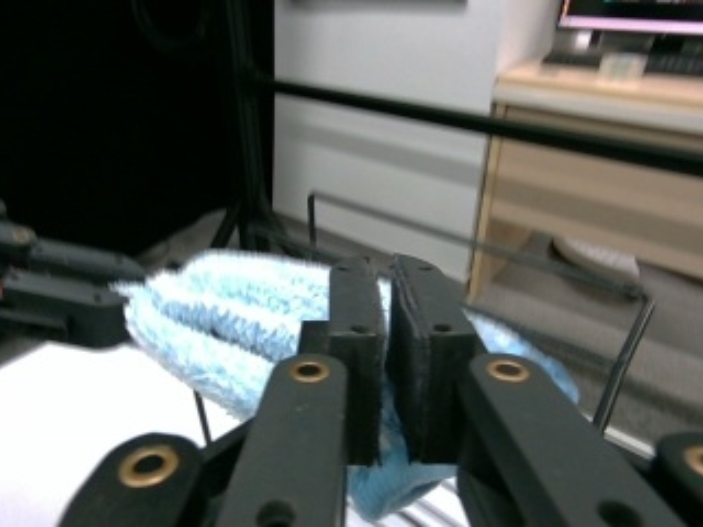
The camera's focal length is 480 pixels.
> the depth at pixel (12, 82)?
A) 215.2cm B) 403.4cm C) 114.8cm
C
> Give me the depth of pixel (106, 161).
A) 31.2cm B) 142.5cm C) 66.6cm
B
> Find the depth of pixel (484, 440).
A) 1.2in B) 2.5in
B
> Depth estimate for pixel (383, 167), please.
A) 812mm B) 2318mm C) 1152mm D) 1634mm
D
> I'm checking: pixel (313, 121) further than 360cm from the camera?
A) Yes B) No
B
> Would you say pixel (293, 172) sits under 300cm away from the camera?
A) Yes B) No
A
